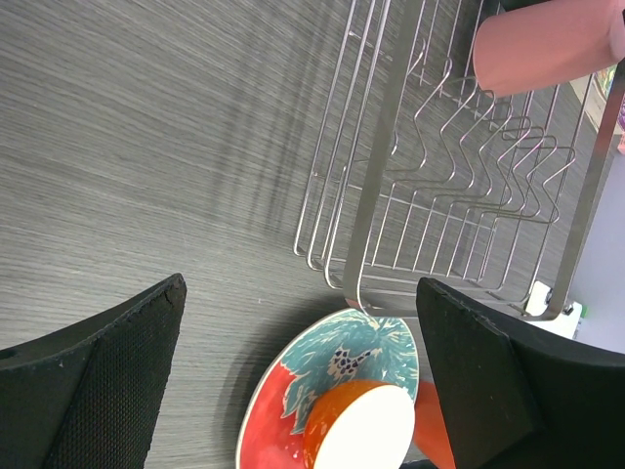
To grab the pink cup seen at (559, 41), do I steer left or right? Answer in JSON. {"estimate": "right"}
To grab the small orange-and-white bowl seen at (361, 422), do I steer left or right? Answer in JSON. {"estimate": "right"}
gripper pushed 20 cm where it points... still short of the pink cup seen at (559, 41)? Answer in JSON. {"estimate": true}
